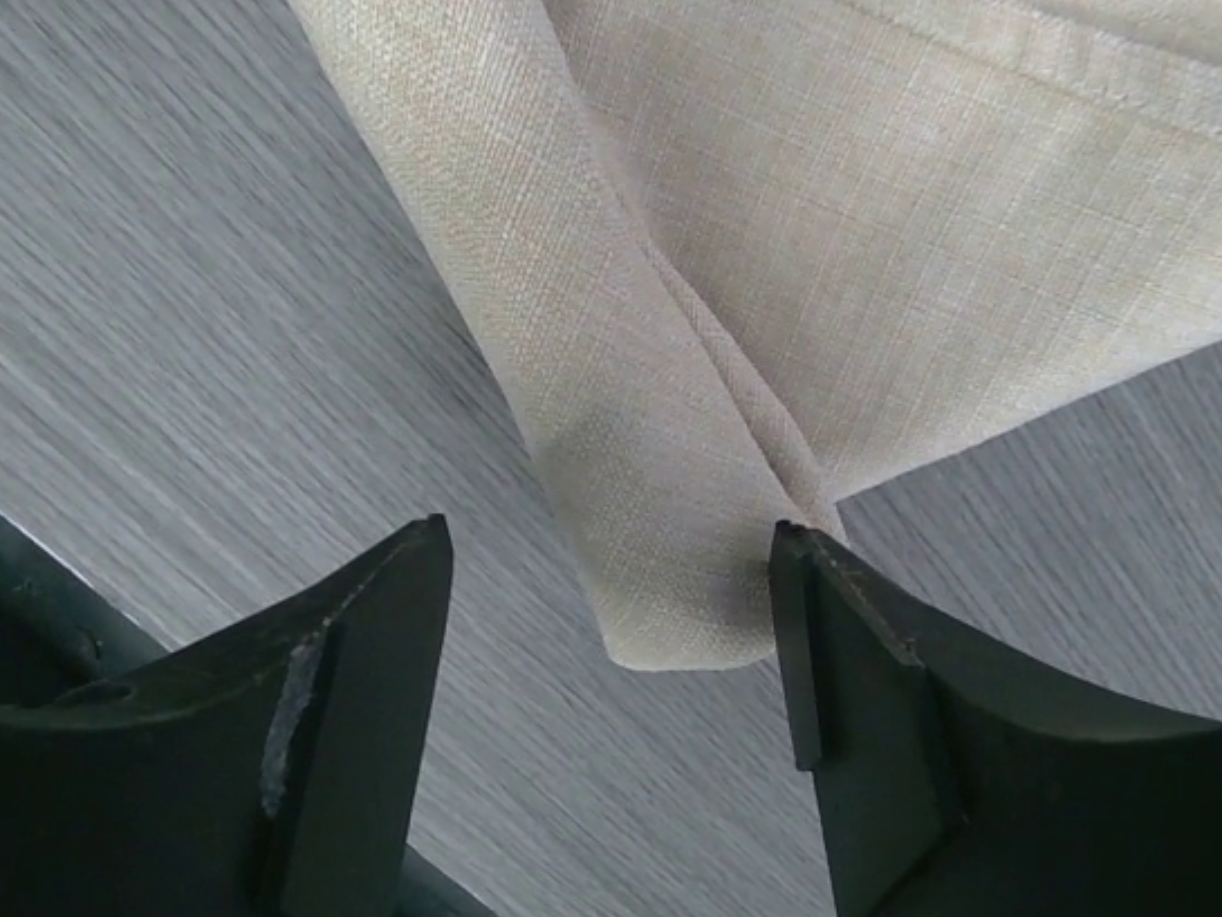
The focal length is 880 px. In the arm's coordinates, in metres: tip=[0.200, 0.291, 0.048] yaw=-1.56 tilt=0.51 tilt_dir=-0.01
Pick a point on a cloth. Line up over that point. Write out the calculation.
Cloth: at (792, 198)
Spot straight below the gripper: (612, 540)
Error right in the picture ~ 0.032 m
Error up in the picture ~ 0.056 m
Picture right, in the arm's axes = (cos(yaw), sin(yaw)) = (cos(-1.56), sin(-1.56)) = (0.011, -1.000)
Picture up, in the arm's axes = (-sin(yaw), cos(yaw)) = (1.000, 0.011)
Move = error right * picture right + error up * picture up = 0.032 * (0.011, -1.000) + 0.056 * (1.000, 0.011) = (0.056, -0.031) m
New position = tip + move = (0.200, 0.291) + (0.056, -0.031) = (0.256, 0.260) m
Distance to move = sqrt(0.056**2 + (-0.031)**2) = 0.064 m
Lined up already (within 0.02 m)? 0.064 >= 0.02, so no
